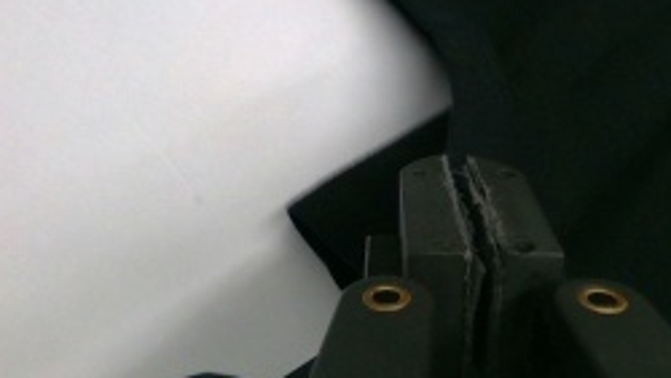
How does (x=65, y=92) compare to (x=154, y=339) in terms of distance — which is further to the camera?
(x=65, y=92)

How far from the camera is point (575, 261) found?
0.16 metres

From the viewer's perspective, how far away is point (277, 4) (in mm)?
214

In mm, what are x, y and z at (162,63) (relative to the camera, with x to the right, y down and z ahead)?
(-56, -41, 196)

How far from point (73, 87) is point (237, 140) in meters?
0.05

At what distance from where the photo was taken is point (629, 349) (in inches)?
2.42

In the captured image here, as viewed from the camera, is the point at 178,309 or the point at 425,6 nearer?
the point at 178,309

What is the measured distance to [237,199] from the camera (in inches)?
6.77

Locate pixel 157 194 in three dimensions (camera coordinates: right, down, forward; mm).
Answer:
(-50, 1, 171)

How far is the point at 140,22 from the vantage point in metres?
0.20

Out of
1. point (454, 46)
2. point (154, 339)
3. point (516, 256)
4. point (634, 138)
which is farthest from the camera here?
point (454, 46)

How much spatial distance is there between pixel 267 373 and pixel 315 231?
0.04 metres

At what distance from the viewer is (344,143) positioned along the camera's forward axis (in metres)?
0.18

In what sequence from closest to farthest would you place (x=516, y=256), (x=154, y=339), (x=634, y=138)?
(x=516, y=256) → (x=154, y=339) → (x=634, y=138)

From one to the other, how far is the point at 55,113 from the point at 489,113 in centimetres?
13.0

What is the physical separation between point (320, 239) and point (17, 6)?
132mm

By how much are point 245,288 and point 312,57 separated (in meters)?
0.09

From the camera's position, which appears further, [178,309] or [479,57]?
[479,57]

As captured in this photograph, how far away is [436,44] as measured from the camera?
8.04 inches

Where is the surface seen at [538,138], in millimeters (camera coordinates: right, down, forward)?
(61, -15, 170)

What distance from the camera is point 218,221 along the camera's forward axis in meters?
0.17

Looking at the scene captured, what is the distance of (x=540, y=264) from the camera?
0.07 m

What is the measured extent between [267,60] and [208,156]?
0.139 feet
